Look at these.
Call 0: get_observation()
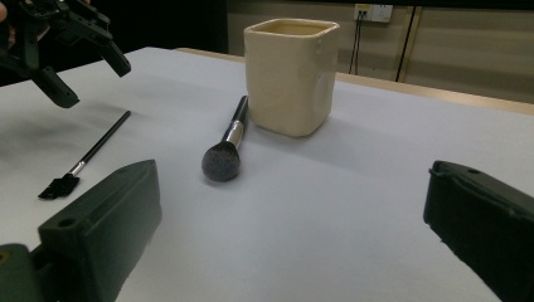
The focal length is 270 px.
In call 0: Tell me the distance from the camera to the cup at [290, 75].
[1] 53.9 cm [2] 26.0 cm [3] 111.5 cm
[2] 26.0 cm
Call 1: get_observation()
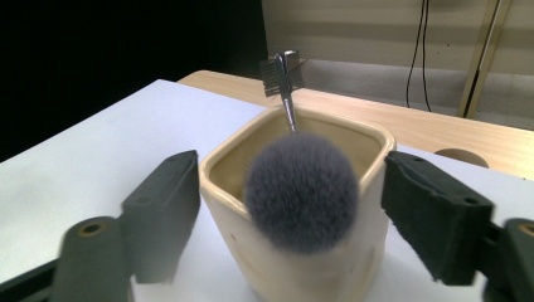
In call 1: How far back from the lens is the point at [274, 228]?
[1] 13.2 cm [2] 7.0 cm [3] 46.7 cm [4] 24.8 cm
[2] 7.0 cm
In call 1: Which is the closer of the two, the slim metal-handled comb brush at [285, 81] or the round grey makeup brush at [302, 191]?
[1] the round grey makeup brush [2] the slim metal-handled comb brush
[1] the round grey makeup brush
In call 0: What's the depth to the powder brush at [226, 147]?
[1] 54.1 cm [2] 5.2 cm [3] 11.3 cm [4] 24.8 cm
[4] 24.8 cm
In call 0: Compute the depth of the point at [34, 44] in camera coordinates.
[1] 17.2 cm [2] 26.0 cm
[2] 26.0 cm
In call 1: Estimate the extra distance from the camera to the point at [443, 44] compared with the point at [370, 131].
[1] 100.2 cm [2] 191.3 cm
[1] 100.2 cm
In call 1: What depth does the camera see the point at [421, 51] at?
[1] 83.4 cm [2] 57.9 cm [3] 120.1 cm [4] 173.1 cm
[3] 120.1 cm
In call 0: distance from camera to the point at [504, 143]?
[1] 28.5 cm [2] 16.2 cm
[1] 28.5 cm
